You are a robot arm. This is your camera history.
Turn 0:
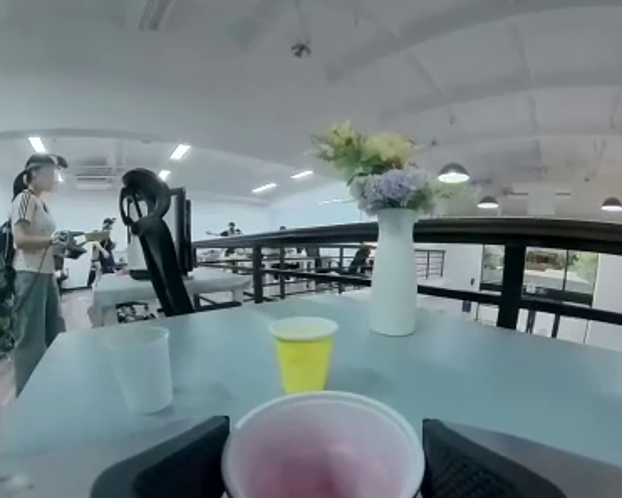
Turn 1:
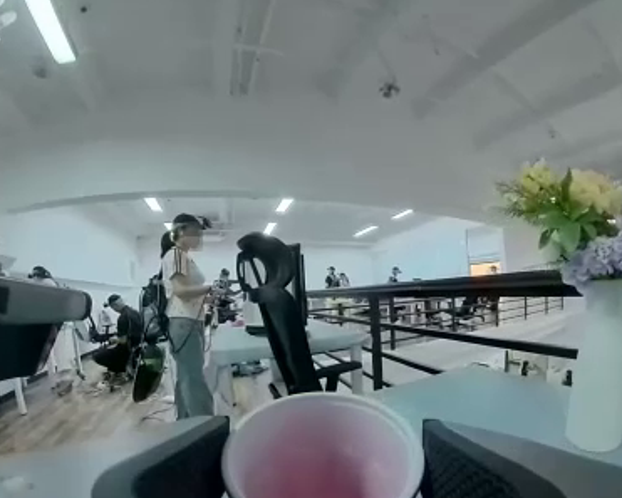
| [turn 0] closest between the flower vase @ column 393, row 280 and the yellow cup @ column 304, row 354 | yellow cup |
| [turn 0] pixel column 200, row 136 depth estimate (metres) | 2.84 |
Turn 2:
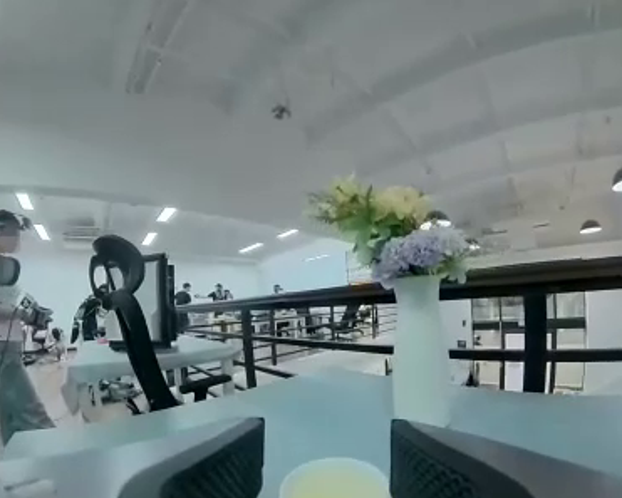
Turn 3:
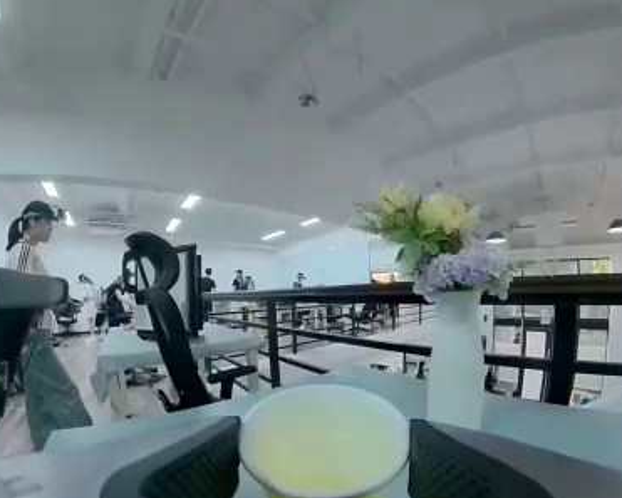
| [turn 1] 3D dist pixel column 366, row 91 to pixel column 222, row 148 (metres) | 1.95 |
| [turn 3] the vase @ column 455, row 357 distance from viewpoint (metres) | 0.33 |
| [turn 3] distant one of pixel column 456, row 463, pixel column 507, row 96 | pixel column 507, row 96 |
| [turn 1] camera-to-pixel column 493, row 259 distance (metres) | 4.37 |
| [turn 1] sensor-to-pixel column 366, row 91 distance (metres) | 3.14 |
